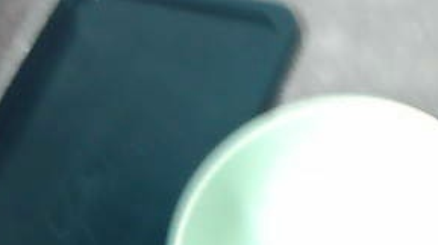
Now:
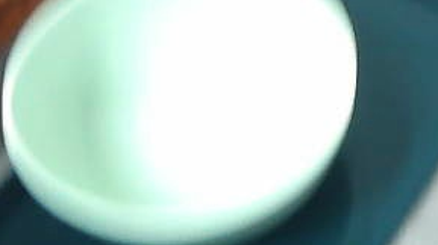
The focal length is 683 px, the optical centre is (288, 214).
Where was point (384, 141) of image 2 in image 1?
[202, 146]
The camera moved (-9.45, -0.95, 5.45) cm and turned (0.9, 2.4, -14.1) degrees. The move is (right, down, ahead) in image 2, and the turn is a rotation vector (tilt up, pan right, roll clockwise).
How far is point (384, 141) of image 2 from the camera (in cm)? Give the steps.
Same point in image 1: (202, 146)
Lens distortion: small
Corrected for the turn = (202, 146) rotated by (-0.9, -2.4, 14.1) degrees = (191, 134)
Shift in x = 191 − 384 = -193 px
Pixels from centre = 191 − 288 = -97 px
Depth = (focal length × move right − pixels from centre × move ahead) / shift = (683 × (-9.45) − (-97) × 5.45) / (-193) = (-6454.35 − (-528.65)) / (-193) = -5925.7 / (-193) = 30.7 cm
